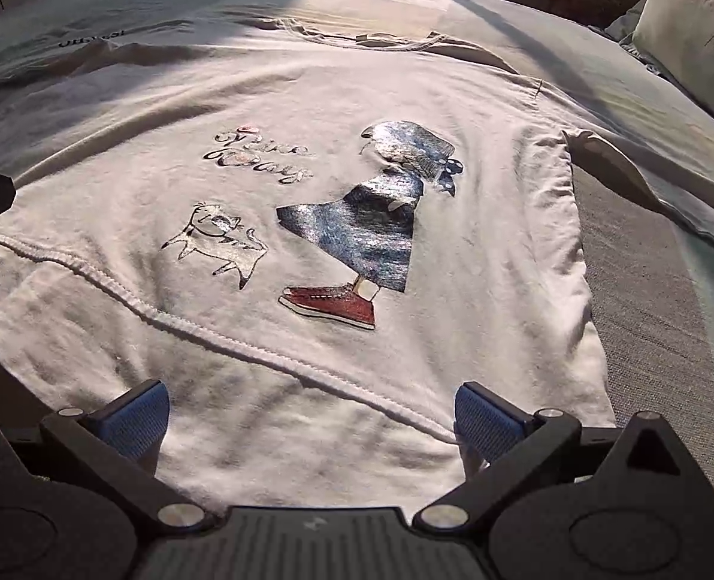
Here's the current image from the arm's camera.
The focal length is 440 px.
**Question:** Which one is closer to the lens, the spot at pixel (628, 79) or the spot at pixel (99, 426), in this image?
**Answer:** the spot at pixel (99, 426)

**Question:** i need the depth for the spot at pixel (133, 38)
**Answer:** 17.3 inches

**Question:** In this picture, how far from the camera is the spot at pixel (305, 563)?
**Answer:** 1.9 inches

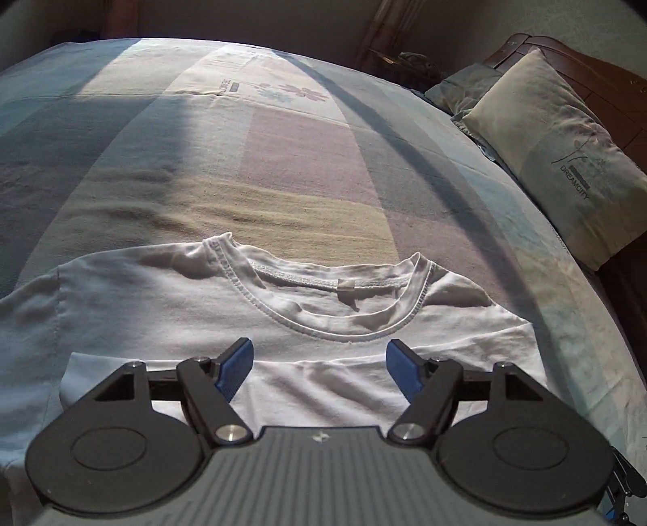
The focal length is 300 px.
**Question:** Which one is closer to the lens, the spot at pixel (277, 387) or the spot at pixel (423, 204), in this image?
**Answer:** the spot at pixel (277, 387)

**Question:** i need the depth for the spot at pixel (271, 411)
**Answer:** 6.8 inches

**Question:** In this picture, how far from the camera is the spot at pixel (294, 410)?
**Answer:** 7.0 inches

